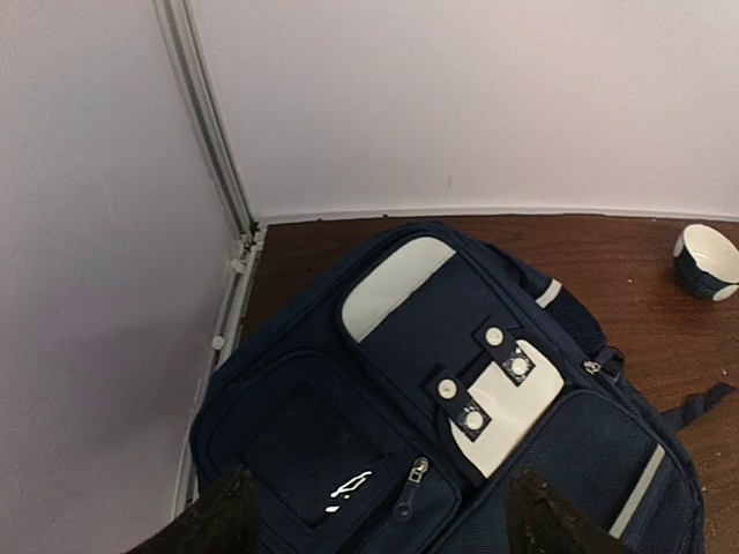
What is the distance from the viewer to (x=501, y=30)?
0.365 metres

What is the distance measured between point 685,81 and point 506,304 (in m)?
0.451

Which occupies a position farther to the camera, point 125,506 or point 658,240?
point 658,240

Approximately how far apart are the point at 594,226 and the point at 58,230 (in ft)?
2.073

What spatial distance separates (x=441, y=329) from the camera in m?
0.290

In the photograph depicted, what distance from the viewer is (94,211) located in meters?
0.257

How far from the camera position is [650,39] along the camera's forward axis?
34.4cm

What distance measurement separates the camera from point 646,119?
431 millimetres

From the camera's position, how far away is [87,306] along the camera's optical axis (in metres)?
0.250

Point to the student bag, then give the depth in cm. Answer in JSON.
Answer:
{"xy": [462, 404], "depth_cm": 27.3}

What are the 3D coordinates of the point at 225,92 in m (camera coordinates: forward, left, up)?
(0.419, 0.192, 0.245)

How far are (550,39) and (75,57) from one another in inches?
19.12

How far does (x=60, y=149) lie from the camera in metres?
0.209

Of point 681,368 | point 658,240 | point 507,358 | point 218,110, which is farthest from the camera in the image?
point 658,240

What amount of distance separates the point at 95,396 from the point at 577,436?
38.7 centimetres

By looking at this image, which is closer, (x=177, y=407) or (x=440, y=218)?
(x=177, y=407)

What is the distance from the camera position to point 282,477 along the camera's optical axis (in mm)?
240

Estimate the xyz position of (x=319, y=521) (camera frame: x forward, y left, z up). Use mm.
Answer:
(229, 40, -157)
